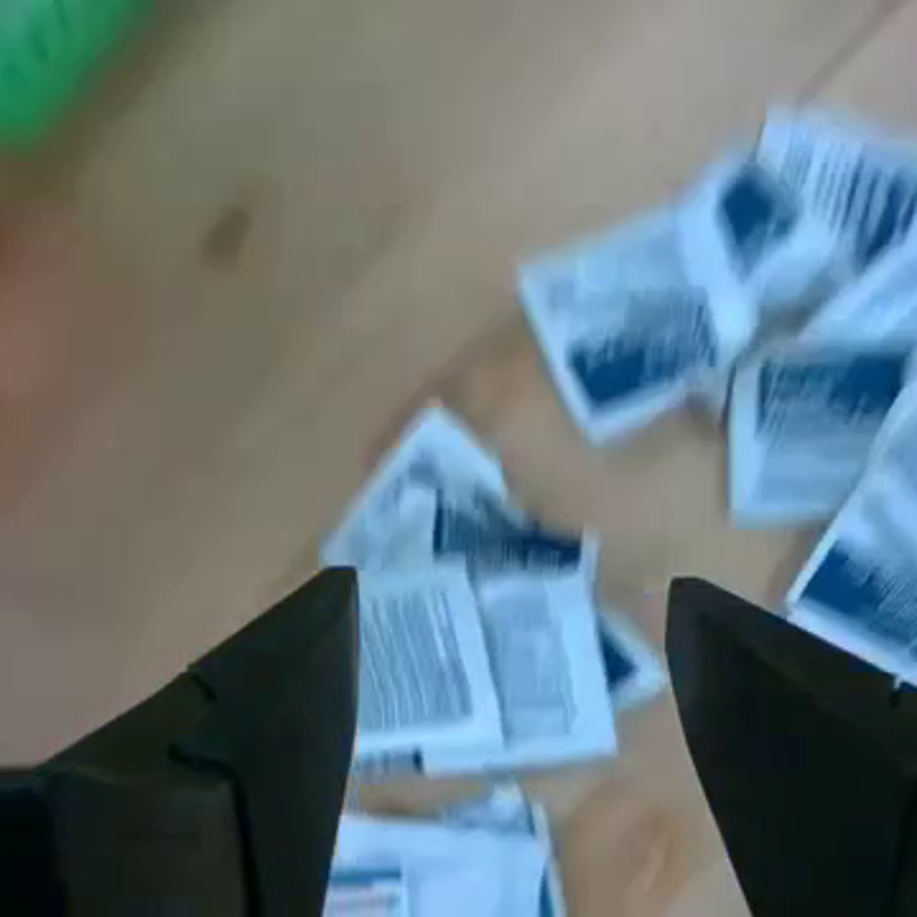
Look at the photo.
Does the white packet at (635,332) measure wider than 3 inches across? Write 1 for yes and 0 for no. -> 0
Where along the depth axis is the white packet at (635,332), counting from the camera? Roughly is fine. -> About 8 inches from the camera.
